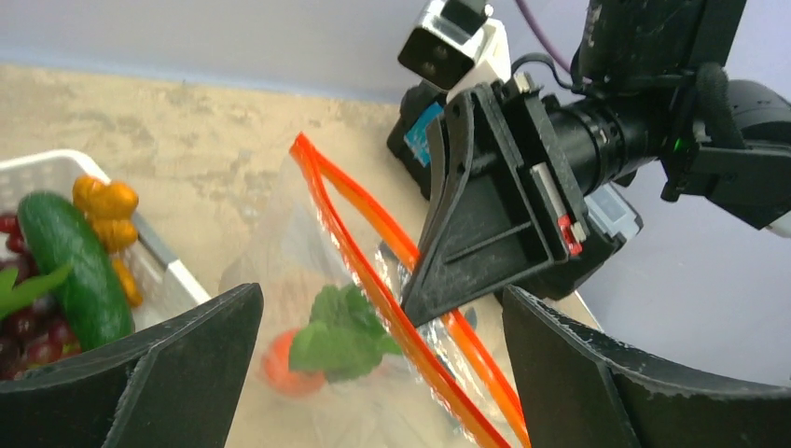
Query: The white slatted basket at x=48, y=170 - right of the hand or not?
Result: no
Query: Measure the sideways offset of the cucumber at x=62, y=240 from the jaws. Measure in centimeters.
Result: 25.8 to the left
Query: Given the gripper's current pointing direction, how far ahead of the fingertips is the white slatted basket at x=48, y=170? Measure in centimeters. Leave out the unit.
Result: 19.1
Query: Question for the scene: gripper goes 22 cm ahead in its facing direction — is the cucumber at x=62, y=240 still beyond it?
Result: no
